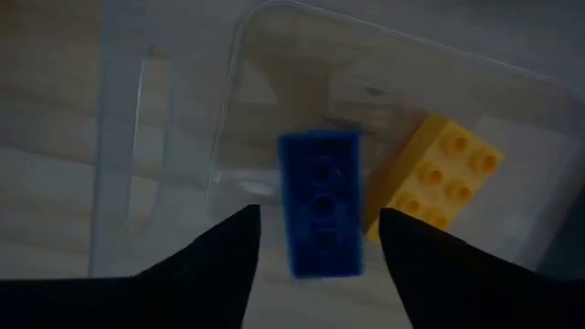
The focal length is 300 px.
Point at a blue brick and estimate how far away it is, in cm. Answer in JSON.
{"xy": [320, 153], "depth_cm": 12.6}
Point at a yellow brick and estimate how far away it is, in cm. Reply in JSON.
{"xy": [425, 185], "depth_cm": 13.1}
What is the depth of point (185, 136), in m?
0.15
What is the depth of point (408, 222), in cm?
8.9
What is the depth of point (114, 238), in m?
0.17
